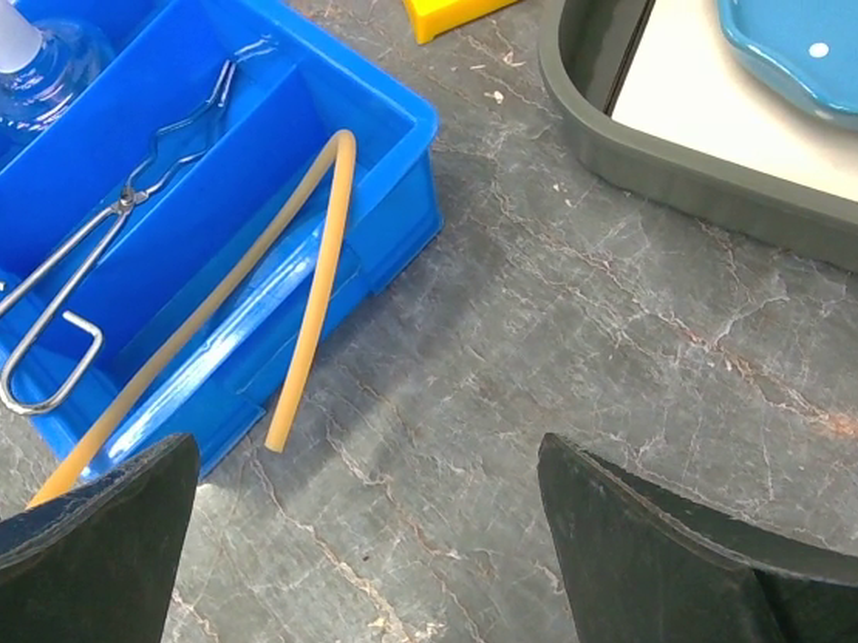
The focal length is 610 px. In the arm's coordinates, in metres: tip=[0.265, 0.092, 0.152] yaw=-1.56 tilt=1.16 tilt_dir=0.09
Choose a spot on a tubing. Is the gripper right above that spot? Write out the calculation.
Tubing: at (292, 387)
Where the gripper would land: (419, 502)
Offset right in the image: about -0.041 m
Offset up in the image: about 0.039 m
Image right, in the arm's axes = (cos(yaw), sin(yaw)) = (cos(-1.56), sin(-1.56)) = (0.011, -1.000)
Image up, in the arm's axes = (-sin(yaw), cos(yaw)) = (1.000, 0.011)
Move = offset right * image right + offset up * image up = -0.041 * (0.011, -1.000) + 0.039 * (1.000, 0.011) = (0.039, 0.041) m
New position = tip + move = (0.265, 0.092) + (0.039, 0.041) = (0.304, 0.133) m
Length of the move = sqrt(0.039^2 + 0.041^2) = 0.057 m
Lined up (within 0.02 m)? 0.057 >= 0.02, so no
